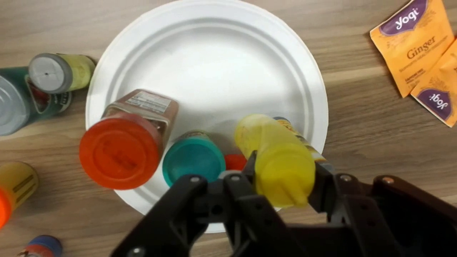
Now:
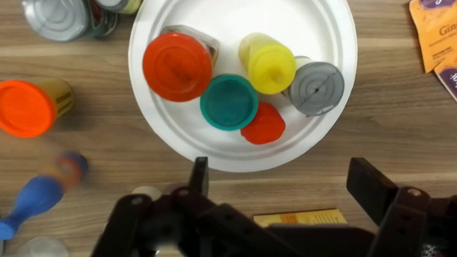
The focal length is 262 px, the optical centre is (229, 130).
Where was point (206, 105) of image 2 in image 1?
[169, 174]
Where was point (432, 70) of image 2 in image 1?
[409, 94]
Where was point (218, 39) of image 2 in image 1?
[177, 98]
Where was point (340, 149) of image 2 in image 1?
hidden
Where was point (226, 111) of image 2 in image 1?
hidden
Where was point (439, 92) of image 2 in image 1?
[422, 115]
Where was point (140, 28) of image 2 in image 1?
[94, 100]
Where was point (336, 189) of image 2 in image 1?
hidden
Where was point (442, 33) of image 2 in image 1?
[410, 56]
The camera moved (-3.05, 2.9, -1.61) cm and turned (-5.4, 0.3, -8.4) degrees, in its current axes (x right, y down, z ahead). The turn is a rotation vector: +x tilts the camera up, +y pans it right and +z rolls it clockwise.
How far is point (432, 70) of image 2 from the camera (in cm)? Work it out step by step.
In image 1: (409, 94)
Lens distortion: small
Corrected for the turn = (409, 94) rotated by (5.4, -0.3, 8.4) degrees = (414, 96)
Parallax in y = 96 − 70 = 26 px
Pixels from centre = 96 − 130 = -34 px
Depth = (focal length × move down − pixels from centre × move ahead) ÷ parallax = (262 × 2.9 − (-34) × (-1.61)) ÷ 26 = (759.8 − 54.74) ÷ 26 = 705.06 ÷ 26 = 27.1 cm
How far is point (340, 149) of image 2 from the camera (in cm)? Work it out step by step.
In image 1: hidden, so can't triangulate
Depth by eye ≈ 30.8 cm
